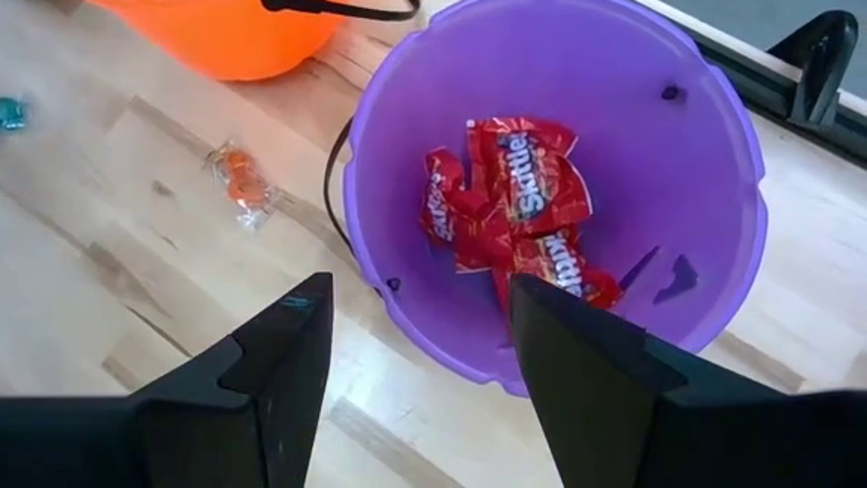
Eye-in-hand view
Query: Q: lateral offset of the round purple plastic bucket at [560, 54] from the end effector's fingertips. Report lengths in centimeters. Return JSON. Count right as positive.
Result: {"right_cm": 7.8}
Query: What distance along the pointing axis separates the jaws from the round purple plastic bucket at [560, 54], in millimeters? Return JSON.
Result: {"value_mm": 167}
